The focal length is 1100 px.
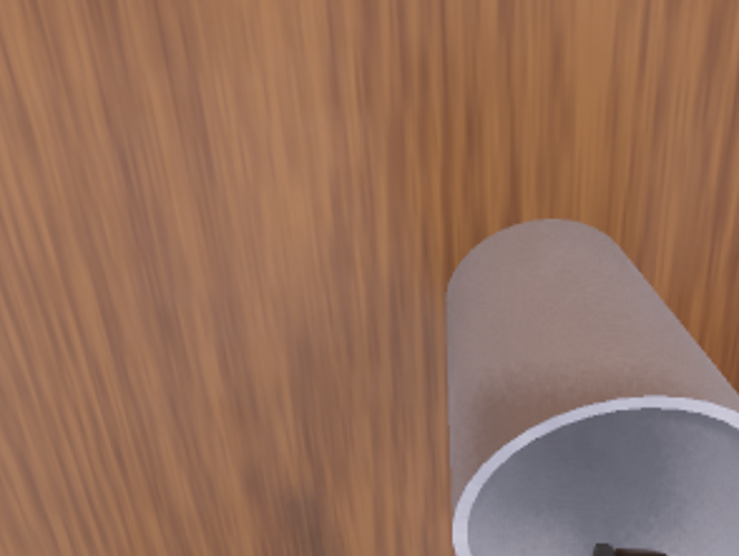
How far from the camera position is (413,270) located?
0.948ft

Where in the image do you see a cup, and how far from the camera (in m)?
[604,476], 0.282 m

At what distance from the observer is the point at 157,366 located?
0.986ft

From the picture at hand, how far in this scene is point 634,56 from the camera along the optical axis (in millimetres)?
258

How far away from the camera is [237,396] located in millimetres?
310

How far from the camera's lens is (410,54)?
25.1cm

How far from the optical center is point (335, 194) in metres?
0.272

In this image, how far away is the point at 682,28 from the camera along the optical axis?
0.836 feet

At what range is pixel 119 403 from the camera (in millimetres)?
308
